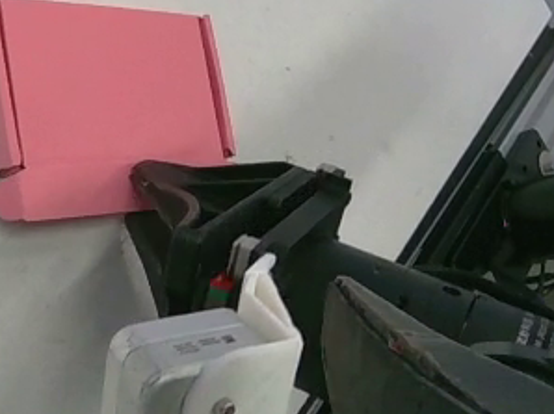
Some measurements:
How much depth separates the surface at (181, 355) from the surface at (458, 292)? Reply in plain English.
by 97 mm
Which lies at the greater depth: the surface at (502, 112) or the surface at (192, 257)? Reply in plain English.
Probably the surface at (502, 112).
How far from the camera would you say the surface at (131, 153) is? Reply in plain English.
Somewhere near 345 mm.
